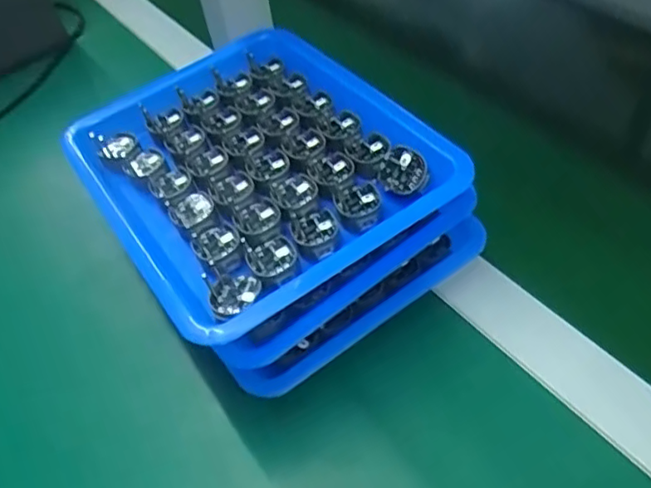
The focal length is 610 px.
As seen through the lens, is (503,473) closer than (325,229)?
Yes

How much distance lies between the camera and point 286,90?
0.405 meters

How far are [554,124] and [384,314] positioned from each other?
164.1 centimetres

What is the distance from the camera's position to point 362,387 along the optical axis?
32.4 cm

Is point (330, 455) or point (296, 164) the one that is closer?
point (330, 455)

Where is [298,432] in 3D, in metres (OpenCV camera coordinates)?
(-0.014, 0.101, 0.324)

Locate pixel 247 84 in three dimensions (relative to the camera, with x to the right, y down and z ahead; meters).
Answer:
(-0.054, -0.110, 0.419)

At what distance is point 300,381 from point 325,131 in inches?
5.91

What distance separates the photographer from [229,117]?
0.395 meters

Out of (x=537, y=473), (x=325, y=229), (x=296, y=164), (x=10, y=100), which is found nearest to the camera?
(x=537, y=473)

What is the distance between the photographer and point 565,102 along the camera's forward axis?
172.0 centimetres

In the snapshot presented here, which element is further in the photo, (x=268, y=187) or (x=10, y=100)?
(x=10, y=100)

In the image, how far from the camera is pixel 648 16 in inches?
40.35

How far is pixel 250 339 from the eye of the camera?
12.16 inches

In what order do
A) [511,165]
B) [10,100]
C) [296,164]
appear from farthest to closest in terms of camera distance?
1. [511,165]
2. [10,100]
3. [296,164]

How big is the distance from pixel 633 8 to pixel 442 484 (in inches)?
39.70

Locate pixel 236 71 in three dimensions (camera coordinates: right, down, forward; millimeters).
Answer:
(-62, -119, 422)

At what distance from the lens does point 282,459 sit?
323 millimetres

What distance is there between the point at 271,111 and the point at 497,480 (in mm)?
253

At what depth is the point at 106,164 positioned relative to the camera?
396mm

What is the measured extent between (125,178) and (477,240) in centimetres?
21.9

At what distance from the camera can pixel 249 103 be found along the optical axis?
40.4cm

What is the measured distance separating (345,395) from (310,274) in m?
0.076
